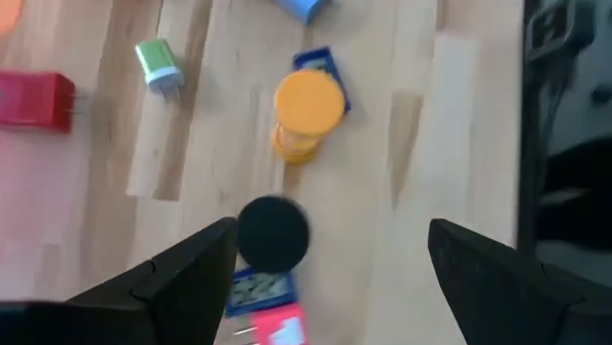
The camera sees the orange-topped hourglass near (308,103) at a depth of 21.1 cm.
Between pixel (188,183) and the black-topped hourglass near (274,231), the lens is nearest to the black-topped hourglass near (274,231).
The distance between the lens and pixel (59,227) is 27.3 cm.
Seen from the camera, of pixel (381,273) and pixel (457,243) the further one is pixel (381,273).
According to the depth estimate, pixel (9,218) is 26.9 cm from the camera.
